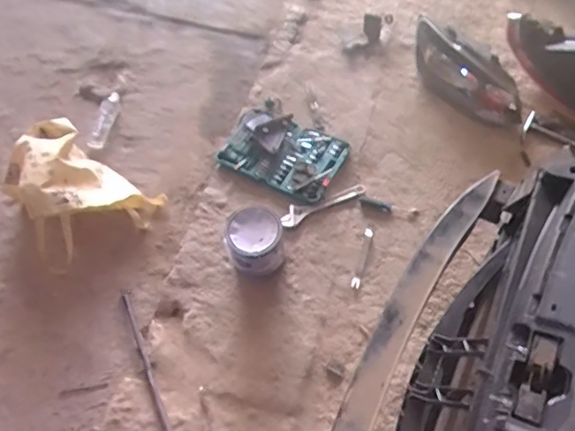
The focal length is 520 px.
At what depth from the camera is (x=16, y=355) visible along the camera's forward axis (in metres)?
1.503

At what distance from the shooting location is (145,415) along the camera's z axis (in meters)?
1.391

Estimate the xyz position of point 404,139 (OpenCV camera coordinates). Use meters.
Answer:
(0.417, -0.271, 1.816)

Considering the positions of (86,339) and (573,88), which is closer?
(86,339)

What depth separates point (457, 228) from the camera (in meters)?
1.050

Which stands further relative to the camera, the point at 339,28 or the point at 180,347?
the point at 339,28

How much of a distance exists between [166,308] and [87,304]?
0.242m

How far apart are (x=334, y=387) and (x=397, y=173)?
76.3cm

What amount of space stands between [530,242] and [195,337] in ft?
3.239

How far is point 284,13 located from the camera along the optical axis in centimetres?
233.5

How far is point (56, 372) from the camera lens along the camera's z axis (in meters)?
1.462

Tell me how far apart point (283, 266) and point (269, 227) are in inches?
5.51

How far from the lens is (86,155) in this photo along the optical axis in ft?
5.956

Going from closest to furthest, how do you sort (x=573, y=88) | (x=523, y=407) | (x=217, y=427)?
(x=523, y=407), (x=217, y=427), (x=573, y=88)

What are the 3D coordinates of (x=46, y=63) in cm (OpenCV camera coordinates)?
(-102.3, -64.8, 225.3)

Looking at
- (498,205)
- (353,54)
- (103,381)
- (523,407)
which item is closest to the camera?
(523,407)

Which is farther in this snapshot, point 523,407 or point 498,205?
point 498,205

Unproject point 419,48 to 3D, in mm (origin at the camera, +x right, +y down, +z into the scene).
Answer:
(519, -660, 2013)

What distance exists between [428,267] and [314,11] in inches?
67.90

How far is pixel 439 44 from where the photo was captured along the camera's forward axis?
1959 mm

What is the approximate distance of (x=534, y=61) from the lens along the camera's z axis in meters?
1.921

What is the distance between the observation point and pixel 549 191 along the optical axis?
0.842 meters

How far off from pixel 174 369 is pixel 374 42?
1541mm
